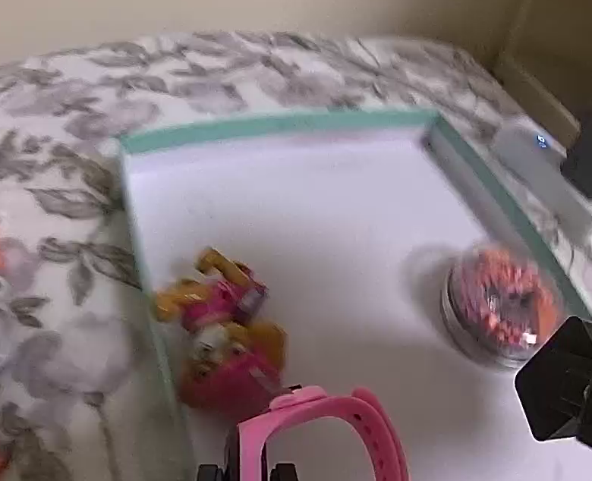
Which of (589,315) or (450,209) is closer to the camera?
(589,315)

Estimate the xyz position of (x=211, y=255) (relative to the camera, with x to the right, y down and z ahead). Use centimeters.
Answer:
(-3.8, 0.6, 20.8)

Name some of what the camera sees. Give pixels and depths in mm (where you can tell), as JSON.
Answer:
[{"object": "teal-edged tray", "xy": [501, 177]}, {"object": "pink watch", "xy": [321, 466], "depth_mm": 177}]

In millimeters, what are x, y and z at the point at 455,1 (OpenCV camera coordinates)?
(200, -308, 504)

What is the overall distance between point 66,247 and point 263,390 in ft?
0.48

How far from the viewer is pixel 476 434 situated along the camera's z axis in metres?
0.20

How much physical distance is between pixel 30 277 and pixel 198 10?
0.34 meters

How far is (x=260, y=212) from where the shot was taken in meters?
0.27

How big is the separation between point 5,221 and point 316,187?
0.19 meters

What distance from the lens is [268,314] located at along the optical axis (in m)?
0.22

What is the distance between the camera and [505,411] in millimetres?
208

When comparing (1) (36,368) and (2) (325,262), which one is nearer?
(1) (36,368)

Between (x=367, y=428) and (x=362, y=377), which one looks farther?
(x=362, y=377)

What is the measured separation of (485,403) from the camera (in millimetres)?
209

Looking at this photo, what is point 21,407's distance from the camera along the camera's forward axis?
0.17 m

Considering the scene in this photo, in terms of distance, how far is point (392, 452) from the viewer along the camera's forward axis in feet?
0.39

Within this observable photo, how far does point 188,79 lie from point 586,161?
1.035 feet

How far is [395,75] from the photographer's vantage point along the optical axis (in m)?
0.43
